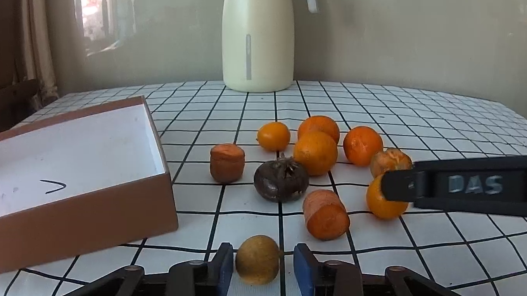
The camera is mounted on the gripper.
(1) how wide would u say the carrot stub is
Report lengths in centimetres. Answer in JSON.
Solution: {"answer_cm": 2.9}
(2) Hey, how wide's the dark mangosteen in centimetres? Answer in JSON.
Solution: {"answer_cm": 4.2}
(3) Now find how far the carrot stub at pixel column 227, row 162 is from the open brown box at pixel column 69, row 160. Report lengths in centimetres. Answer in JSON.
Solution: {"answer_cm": 19.4}
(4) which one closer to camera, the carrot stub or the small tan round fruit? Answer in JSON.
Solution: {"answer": "small tan round fruit"}
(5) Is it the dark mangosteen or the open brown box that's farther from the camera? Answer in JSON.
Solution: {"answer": "open brown box"}
